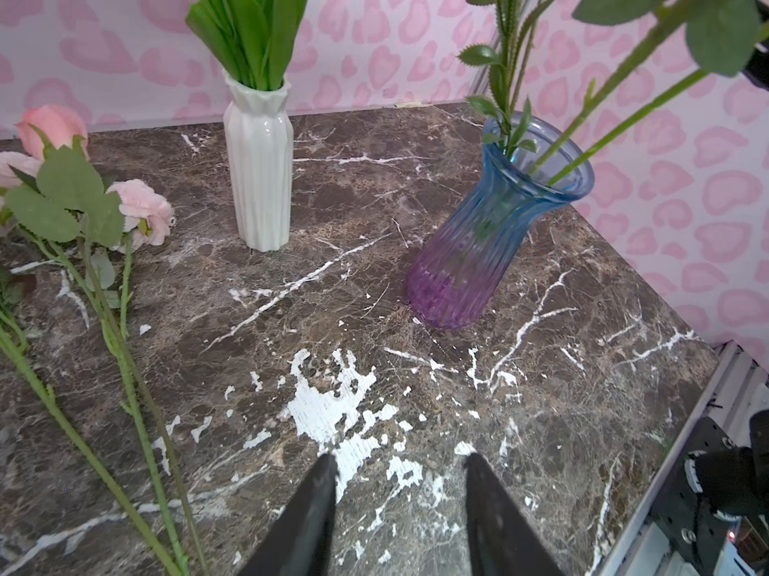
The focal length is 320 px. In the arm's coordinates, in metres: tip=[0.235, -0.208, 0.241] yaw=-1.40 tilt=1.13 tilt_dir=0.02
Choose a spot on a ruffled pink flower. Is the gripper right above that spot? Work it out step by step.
Ruffled pink flower: at (143, 205)
Where the gripper would land: (319, 518)
Offset right in the picture ≈ -0.221 m
Offset up in the picture ≈ 0.252 m
Picture right, in the arm's axes = (cos(yaw), sin(yaw)) = (cos(-1.40), sin(-1.40)) = (0.170, -0.985)
Picture up, in the arm's axes = (-sin(yaw), cos(yaw)) = (0.985, 0.170)
Move = offset right × picture right + offset up × picture up = -0.221 × (0.170, -0.985) + 0.252 × (0.985, 0.170) = (0.211, 0.261) m
Target = tip + move = (0.235, -0.208) + (0.211, 0.261) = (0.446, 0.053) m
Distance to move = √(0.211² + 0.261²) = 0.336 m
Lined up (within 0.02 m)? 0.336 ≥ 0.02, so no
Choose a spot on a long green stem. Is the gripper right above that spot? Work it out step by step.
Long green stem: at (108, 318)
Where the gripper would land: (319, 518)
Offset right in the picture ≈ -0.209 m
Offset up in the picture ≈ 0.136 m
Picture right, in the arm's axes = (cos(yaw), sin(yaw)) = (cos(-1.40), sin(-1.40)) = (0.170, -0.985)
Picture up, in the arm's axes = (-sin(yaw), cos(yaw)) = (0.985, 0.170)
Move = offset right × picture right + offset up × picture up = -0.209 × (0.170, -0.985) + 0.136 × (0.985, 0.170) = (0.098, 0.229) m
Target = tip + move = (0.235, -0.208) + (0.098, 0.229) = (0.333, 0.021) m
Distance to move = √(0.098² + 0.229²) = 0.249 m
Lined up (within 0.02 m)? 0.249 ≥ 0.02, so no
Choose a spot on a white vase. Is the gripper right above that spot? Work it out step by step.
White vase: at (258, 128)
Where the gripper would land: (319, 518)
Offset right in the picture ≈ -0.103 m
Offset up in the picture ≈ 0.252 m
Picture right, in the arm's axes = (cos(yaw), sin(yaw)) = (cos(-1.40), sin(-1.40)) = (0.170, -0.985)
Picture up, in the arm's axes = (-sin(yaw), cos(yaw)) = (0.985, 0.170)
Move = offset right × picture right + offset up × picture up = -0.103 × (0.170, -0.985) + 0.252 × (0.985, 0.170) = (0.231, 0.144) m
Target = tip + move = (0.235, -0.208) + (0.231, 0.144) = (0.466, -0.064) m
Distance to move = √(0.231² + 0.144²) = 0.272 m
Lined up (within 0.02 m)? 0.272 ≥ 0.02, so no
